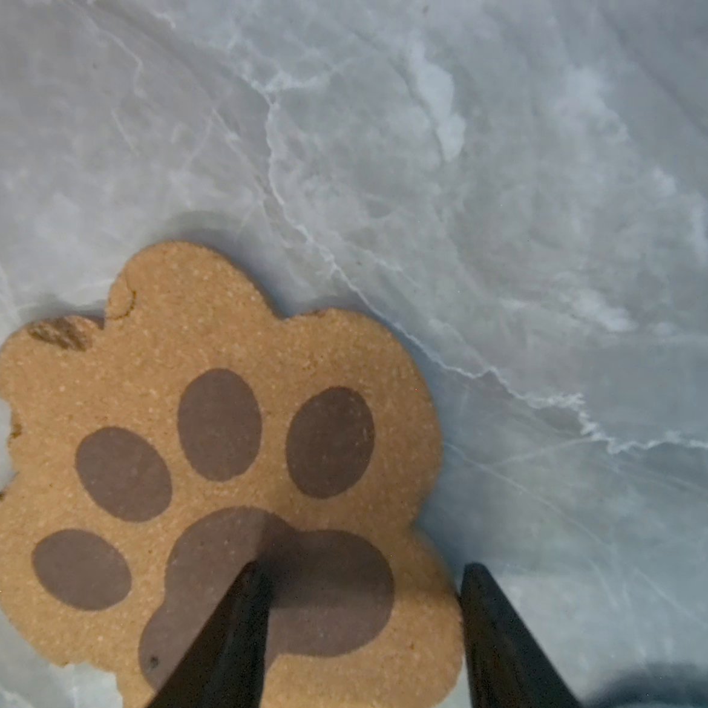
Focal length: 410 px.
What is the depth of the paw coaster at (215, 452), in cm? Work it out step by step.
Actual span ≈ 10.3 cm
Edges: (10, 484), (432, 484)
Apparent span = 432 - 10 = 422 px
Depth = focal length * actual span / apparent span = 410 * 10.3 / 422 = 10.0 cm
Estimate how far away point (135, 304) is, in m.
0.09
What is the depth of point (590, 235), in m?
0.09
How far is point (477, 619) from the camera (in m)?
0.08
